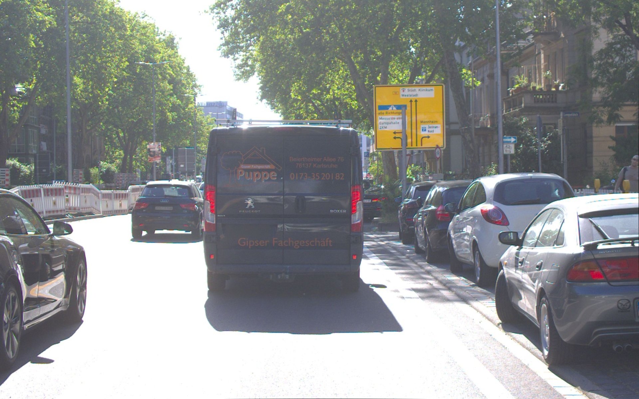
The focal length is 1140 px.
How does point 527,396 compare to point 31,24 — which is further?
point 31,24

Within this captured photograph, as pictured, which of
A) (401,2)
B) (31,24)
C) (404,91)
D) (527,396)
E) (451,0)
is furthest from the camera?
(31,24)

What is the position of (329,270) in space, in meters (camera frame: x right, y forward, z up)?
(0.14, 13.98, -0.92)

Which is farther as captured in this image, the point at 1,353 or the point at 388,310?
the point at 388,310

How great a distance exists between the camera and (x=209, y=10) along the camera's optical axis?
57670 millimetres

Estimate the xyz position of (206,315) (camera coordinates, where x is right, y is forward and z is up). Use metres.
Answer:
(-1.21, 12.44, -1.31)

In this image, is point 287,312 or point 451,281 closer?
point 287,312

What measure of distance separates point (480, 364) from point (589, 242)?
4.77 ft

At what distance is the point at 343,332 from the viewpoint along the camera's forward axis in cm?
1150

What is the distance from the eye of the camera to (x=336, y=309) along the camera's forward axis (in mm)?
13603

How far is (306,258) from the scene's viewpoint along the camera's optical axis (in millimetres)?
13966

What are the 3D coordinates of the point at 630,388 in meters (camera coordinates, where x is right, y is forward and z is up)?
(2.27, 8.27, -1.39)

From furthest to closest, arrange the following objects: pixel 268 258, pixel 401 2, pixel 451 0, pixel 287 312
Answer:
pixel 401 2, pixel 451 0, pixel 268 258, pixel 287 312

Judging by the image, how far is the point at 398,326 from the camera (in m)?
11.9

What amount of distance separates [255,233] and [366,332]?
3.10 m

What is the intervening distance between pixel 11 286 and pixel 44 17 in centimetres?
6098

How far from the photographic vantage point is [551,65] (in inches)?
2466

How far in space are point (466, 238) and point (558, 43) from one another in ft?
142

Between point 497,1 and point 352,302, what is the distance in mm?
28839

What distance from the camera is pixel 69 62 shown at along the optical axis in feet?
262

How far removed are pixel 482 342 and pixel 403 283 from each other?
19.3 ft

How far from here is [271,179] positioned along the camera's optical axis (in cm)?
1389

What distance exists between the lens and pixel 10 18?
58.1m
